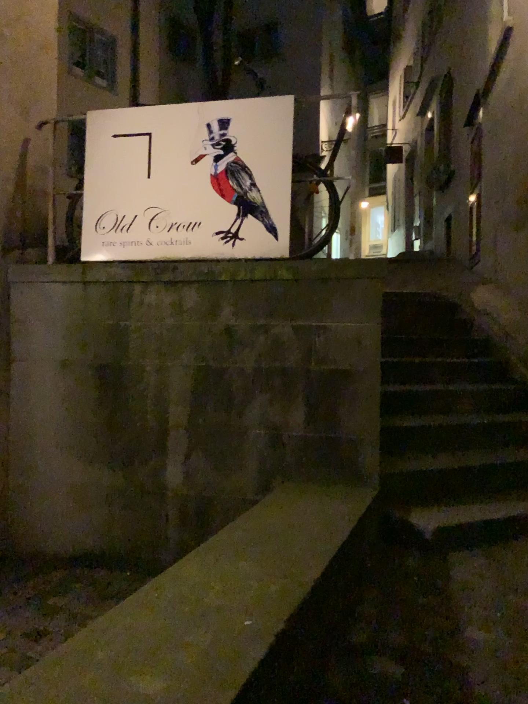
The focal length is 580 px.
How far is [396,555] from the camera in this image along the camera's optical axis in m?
2.69

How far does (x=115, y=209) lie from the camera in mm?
3426

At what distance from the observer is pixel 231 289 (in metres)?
3.20

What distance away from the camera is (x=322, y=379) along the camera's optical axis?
307cm

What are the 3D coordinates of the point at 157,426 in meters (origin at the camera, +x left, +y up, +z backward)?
(0.60, -0.46, -3.29)

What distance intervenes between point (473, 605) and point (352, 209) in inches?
78.3

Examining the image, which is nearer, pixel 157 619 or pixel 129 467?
pixel 157 619

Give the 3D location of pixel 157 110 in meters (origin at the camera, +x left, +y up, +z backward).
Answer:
(0.62, 1.37, -3.41)

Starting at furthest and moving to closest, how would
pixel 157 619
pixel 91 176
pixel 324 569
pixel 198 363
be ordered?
pixel 91 176
pixel 198 363
pixel 324 569
pixel 157 619

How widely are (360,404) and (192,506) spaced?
1.10 m

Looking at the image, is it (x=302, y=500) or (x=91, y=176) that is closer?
(x=302, y=500)

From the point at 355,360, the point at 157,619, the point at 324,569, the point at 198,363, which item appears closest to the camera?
the point at 157,619

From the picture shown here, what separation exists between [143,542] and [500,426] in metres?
2.39

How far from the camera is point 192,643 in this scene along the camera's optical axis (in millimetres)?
1410

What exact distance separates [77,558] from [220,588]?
1961 mm

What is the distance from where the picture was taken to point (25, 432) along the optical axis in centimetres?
348

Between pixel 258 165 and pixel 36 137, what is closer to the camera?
pixel 258 165

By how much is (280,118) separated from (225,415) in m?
1.67

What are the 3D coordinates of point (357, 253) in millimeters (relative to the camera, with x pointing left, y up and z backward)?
(-515, 497, -3168)

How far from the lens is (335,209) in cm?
326

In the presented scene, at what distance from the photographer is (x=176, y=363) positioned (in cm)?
326

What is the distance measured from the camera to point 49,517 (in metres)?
3.44

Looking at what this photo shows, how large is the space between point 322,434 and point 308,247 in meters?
1.05
